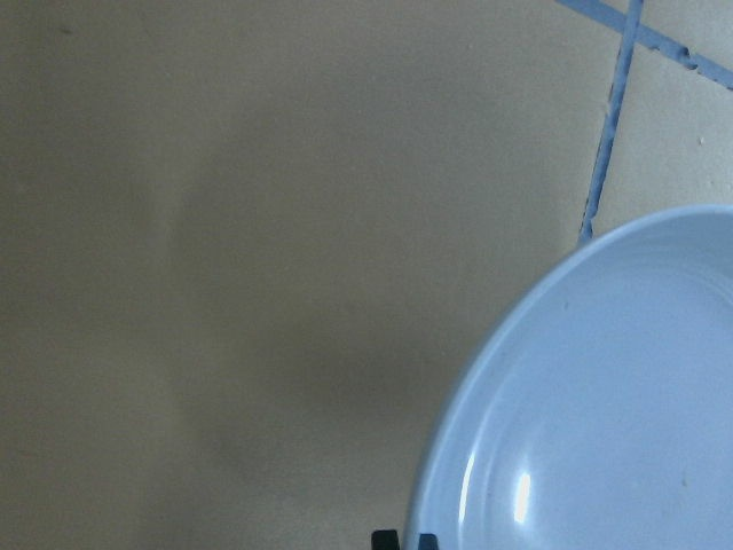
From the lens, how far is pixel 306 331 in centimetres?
22.7

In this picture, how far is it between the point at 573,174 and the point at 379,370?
145 millimetres

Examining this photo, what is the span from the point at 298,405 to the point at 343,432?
0.03 metres

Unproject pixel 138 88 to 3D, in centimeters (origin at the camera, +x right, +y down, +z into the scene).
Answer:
(-7.9, -6.6, 18.4)

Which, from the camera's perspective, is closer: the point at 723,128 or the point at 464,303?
the point at 464,303

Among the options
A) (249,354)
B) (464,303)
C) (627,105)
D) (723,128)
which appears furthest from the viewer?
(723,128)

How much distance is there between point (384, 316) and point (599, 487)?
0.11 m

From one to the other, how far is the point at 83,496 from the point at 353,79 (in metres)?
0.19

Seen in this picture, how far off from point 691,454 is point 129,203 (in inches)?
8.93

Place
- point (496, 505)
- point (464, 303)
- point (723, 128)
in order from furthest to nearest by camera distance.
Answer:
point (723, 128) → point (464, 303) → point (496, 505)

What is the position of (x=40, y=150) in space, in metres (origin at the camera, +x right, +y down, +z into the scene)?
(-0.107, -0.042, 0.175)

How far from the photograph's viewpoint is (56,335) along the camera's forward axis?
7.31 inches

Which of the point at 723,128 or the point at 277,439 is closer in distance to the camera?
the point at 277,439

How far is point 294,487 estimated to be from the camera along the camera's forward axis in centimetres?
23.8

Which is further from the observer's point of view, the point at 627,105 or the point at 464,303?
the point at 627,105

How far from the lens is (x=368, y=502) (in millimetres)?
257

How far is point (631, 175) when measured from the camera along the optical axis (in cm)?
29.9

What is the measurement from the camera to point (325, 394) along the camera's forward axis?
0.24 meters

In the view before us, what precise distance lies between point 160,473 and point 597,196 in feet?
0.83

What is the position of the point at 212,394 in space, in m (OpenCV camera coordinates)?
(-0.062, 0.047, 0.214)

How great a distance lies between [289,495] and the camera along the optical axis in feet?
0.78

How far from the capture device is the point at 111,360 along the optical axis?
0.20 meters

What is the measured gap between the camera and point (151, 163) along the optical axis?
0.624 ft
